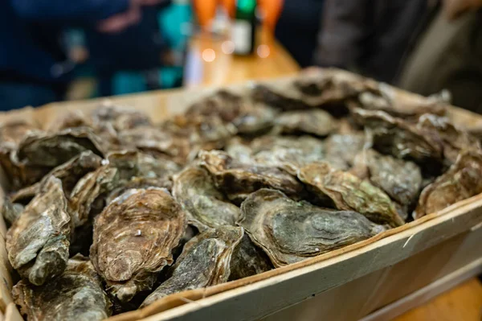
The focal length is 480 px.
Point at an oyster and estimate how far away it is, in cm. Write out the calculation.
Pixel: (299, 226)
Endpoints: (241, 221), (381, 231)
Apparent size = √((381 − 241)² + (231 − 221)²) = 140 px
Real size ≈ 9.5 cm
Distance = focal length × real size ÷ apparent size = 480 × 9.5 ÷ 140 = 32.6 cm
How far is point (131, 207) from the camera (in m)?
0.33
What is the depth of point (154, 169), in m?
0.38
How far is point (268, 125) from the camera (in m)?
0.44
